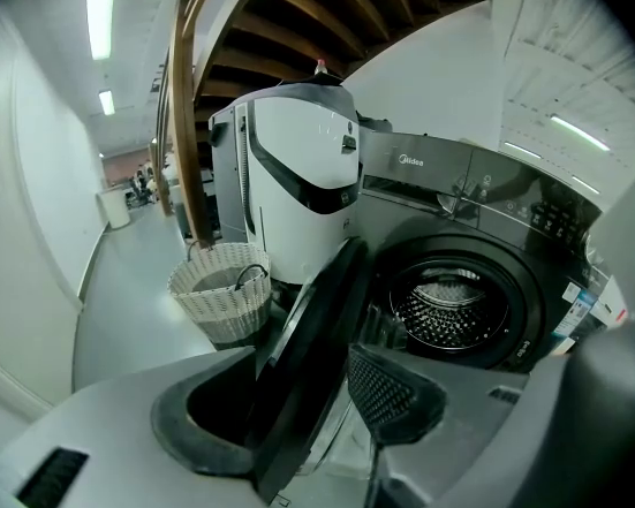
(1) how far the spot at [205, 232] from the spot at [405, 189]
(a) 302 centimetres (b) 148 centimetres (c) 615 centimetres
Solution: b
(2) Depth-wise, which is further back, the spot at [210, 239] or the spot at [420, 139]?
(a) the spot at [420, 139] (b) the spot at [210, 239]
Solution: b
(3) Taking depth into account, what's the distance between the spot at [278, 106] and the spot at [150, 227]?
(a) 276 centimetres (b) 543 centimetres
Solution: a
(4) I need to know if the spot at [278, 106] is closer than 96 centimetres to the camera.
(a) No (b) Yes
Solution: b
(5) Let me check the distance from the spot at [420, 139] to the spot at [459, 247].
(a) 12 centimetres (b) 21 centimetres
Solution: b
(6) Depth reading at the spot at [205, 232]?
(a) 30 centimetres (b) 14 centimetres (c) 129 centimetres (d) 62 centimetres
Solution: c
